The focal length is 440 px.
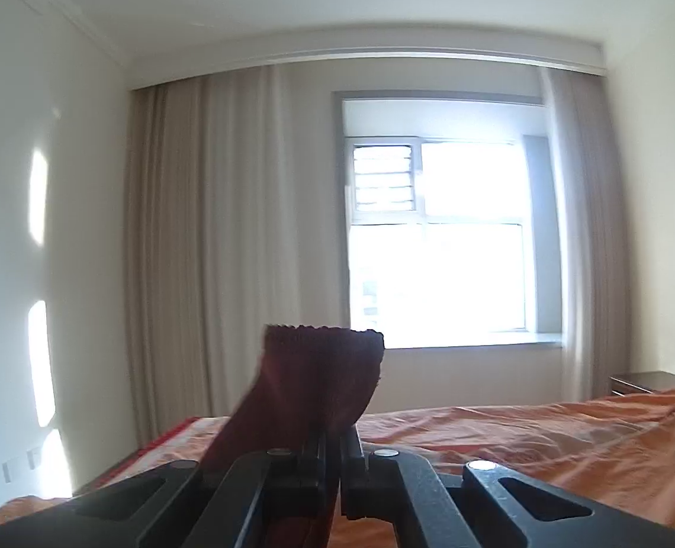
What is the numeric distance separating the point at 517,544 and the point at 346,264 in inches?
107.13

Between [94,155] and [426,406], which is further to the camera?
[426,406]

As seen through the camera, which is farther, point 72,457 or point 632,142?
point 632,142

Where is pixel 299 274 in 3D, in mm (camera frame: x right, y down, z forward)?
(-234, 5, 2769)

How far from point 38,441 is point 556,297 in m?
3.478

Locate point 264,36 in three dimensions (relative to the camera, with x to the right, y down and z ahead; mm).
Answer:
(-471, -1584, 2607)

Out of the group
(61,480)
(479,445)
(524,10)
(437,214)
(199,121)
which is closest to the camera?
(479,445)

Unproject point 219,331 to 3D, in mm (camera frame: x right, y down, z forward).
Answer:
(-734, 352, 2692)

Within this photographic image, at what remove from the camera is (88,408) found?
210.7 centimetres

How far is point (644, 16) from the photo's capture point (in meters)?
1.821

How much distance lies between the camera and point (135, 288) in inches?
105.20

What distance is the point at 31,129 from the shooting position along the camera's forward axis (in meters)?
1.700

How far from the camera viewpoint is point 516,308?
3.369m

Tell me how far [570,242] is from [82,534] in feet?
9.671

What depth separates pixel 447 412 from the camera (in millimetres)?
1419

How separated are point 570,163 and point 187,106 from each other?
8.387ft

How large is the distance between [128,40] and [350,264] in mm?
2121

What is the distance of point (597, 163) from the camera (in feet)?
8.291

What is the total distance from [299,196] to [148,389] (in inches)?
62.63

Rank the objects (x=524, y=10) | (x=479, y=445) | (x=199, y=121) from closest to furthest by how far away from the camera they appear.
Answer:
(x=479, y=445) < (x=524, y=10) < (x=199, y=121)

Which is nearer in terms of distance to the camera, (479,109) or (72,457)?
(72,457)

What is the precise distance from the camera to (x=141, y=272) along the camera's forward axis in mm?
2681

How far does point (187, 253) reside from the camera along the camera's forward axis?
2707 millimetres
